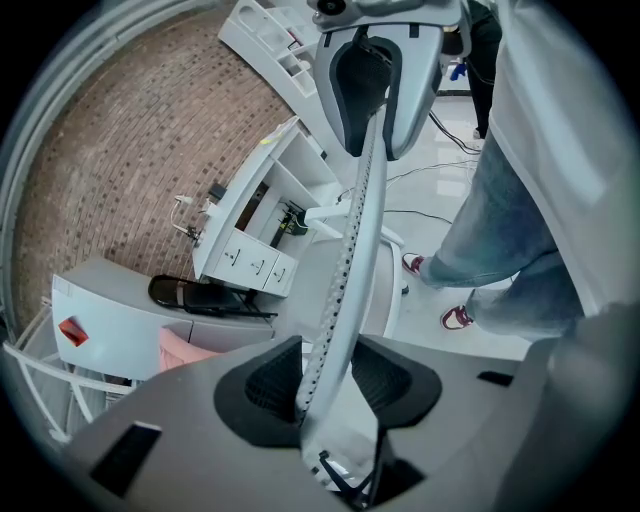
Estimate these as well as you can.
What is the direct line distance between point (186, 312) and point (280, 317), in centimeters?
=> Around 72.8 centimeters, point to point.
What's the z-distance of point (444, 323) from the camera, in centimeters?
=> 57.5 centimeters.
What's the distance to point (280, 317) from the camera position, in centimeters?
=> The depth is 123.2 centimeters.
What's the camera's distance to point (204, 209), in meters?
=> Maybe 0.961 meters.
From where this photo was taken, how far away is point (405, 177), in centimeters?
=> The depth is 100.3 centimeters.
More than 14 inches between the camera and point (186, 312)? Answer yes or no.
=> Yes.
